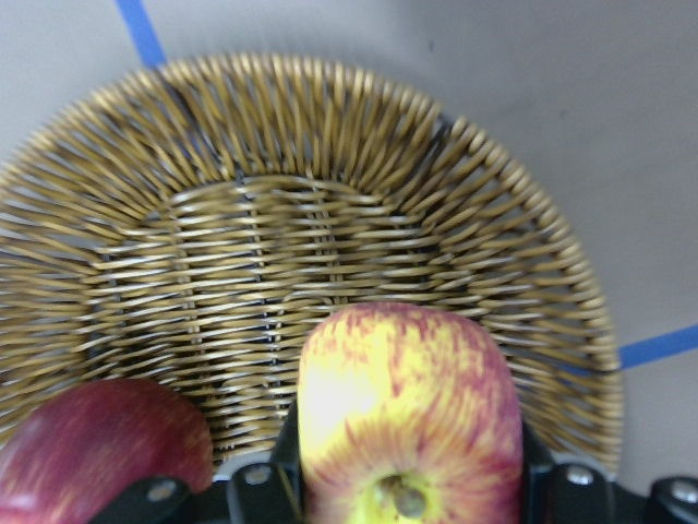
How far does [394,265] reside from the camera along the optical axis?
198 millimetres

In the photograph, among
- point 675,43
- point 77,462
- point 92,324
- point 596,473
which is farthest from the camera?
point 92,324

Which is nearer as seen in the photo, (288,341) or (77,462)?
(77,462)

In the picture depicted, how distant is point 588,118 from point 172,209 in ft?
0.52

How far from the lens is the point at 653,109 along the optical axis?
0.18 metres

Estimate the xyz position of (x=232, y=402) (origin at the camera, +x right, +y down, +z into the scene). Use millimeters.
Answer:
(-53, 59, 214)

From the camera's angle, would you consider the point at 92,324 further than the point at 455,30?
Yes

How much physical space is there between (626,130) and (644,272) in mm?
54

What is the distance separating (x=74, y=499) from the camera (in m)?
0.15

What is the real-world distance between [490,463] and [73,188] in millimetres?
166

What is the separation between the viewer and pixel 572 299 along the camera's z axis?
16.2cm

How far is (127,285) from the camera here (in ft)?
0.68

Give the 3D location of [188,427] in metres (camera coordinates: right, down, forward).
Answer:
(-0.063, 0.061, 0.187)

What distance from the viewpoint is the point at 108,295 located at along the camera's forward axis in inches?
8.17

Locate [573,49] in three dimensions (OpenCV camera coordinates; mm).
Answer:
(75, -74, 179)

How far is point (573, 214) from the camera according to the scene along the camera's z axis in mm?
192

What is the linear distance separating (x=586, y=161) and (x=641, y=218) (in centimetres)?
3.1

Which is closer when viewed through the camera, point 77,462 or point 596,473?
point 596,473

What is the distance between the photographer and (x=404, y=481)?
11.9 centimetres

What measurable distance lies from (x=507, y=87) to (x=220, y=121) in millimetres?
102

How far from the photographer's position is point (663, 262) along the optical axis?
193 millimetres

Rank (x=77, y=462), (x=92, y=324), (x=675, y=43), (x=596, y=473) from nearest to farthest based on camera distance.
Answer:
1. (x=596, y=473)
2. (x=77, y=462)
3. (x=675, y=43)
4. (x=92, y=324)

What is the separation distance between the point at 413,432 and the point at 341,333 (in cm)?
2.9
